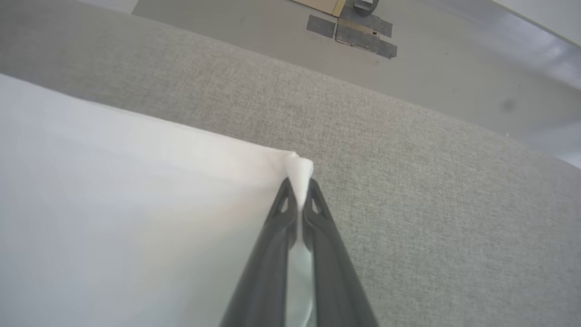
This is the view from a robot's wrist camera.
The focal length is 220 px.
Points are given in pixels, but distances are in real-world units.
Q: Can you measure the point at (436, 231) to the point at (199, 207)? Roughly is fine. Spell it out.
A: thirteen centimetres
Q: Quick one: depth of the point at (436, 231)? Roughly is fine. Spell it out.
A: twelve centimetres
Q: Depth reading at the point at (199, 207)? Roughly is fine. Spell it out.
A: eleven centimetres
Q: Work out how far the point at (172, 228) is from the camera's viewpoint. Roughly is fine. Spell it out.
A: ten centimetres
Q: What distance separates the point at (533, 290) from the camera? Roughly is fine. Spell it out.
A: thirteen centimetres
Q: In this picture, how far from the camera is the point at (368, 55)? Roughly is fine. Spell it out.
A: fifty-four centimetres
Q: What is the depth value of the point at (268, 49)? Roughly is fine. Spell it out.
A: fifty-two centimetres
